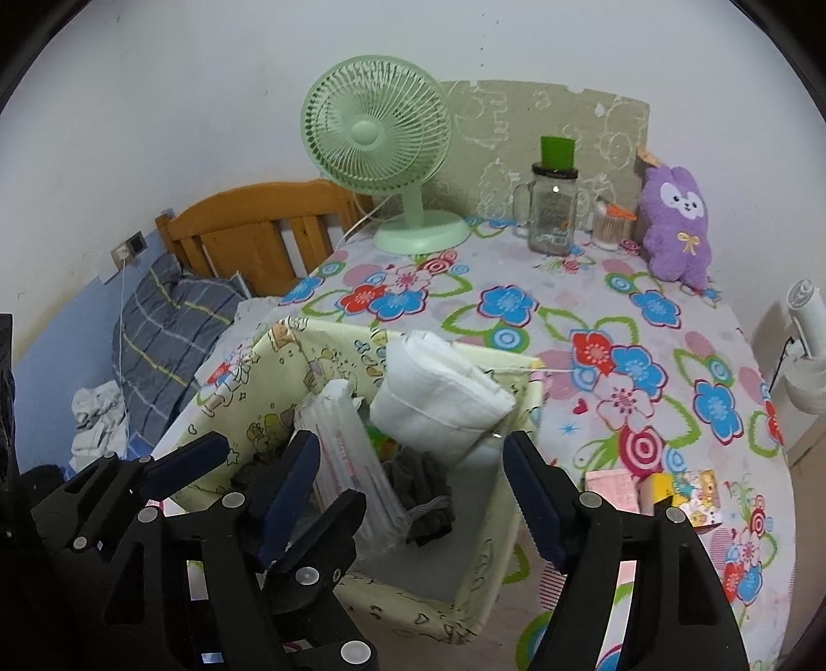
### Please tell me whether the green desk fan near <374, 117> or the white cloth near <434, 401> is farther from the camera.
The green desk fan

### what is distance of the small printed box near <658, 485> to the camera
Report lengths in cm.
About 16.3 centimeters

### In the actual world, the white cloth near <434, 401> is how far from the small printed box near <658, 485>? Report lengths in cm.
About 18.0 centimeters

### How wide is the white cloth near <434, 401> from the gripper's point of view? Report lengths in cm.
About 7.1 centimeters

